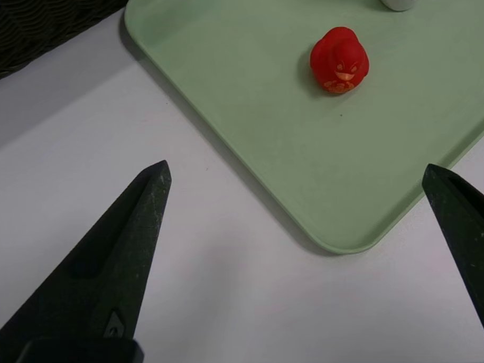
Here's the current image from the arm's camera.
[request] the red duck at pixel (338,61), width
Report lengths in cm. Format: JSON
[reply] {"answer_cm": 4.2}
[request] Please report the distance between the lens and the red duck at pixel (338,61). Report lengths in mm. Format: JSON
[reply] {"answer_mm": 245}
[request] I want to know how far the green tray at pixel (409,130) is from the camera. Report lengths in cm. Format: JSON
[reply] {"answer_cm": 27.4}
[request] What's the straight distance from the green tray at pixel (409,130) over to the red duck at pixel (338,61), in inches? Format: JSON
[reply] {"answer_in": 3.2}
